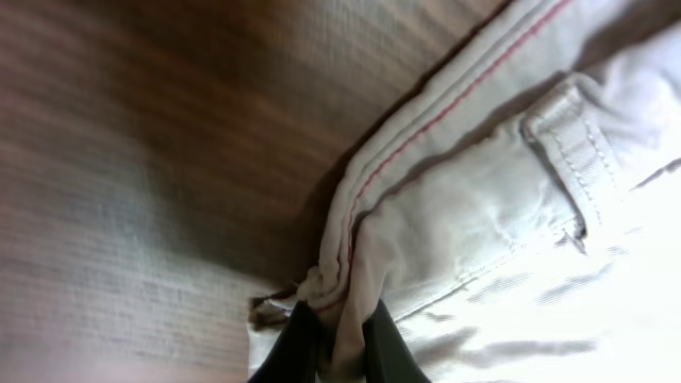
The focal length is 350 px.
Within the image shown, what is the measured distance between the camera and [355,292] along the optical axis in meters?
0.091

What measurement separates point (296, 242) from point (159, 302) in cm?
3.8

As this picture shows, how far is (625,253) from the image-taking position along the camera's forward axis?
0.121m

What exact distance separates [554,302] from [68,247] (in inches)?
5.95

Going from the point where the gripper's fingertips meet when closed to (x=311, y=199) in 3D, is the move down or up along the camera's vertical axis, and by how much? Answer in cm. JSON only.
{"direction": "up", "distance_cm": 3.2}

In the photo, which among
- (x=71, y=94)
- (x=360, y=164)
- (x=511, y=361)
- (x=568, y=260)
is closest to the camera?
(x=71, y=94)

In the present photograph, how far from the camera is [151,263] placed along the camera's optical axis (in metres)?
0.081

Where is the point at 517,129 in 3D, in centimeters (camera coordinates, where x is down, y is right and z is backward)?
(-1.6, 4.6, -8.9)

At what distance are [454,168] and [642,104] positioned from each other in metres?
0.056

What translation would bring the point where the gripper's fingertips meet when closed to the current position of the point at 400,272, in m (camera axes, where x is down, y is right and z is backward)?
(-0.010, 0.018, -0.005)

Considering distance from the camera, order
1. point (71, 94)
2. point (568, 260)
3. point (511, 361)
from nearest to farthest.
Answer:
point (71, 94) → point (568, 260) → point (511, 361)

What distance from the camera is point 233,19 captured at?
0.062m

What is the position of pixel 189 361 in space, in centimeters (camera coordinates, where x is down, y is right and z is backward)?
(4.9, -4.4, -10.0)

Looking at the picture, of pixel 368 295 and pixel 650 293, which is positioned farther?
pixel 650 293

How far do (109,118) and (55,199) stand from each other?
21 millimetres

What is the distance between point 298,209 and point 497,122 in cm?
5.5

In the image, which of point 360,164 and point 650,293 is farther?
point 650,293

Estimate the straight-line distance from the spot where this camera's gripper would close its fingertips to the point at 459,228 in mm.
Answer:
42

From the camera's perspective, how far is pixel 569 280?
4.82 inches

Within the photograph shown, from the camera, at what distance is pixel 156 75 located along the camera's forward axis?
0.063 meters

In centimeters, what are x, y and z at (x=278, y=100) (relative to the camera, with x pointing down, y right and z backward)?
(-1.9, -1.3, -7.0)

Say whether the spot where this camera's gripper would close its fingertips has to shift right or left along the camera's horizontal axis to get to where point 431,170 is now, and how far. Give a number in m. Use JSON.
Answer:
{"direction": "right", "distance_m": 0.024}

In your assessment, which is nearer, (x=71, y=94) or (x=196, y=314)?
(x=71, y=94)

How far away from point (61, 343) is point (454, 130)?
11.2cm

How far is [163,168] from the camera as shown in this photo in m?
0.071

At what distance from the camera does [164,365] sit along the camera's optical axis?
3.87 inches

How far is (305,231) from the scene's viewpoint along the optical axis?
87 millimetres
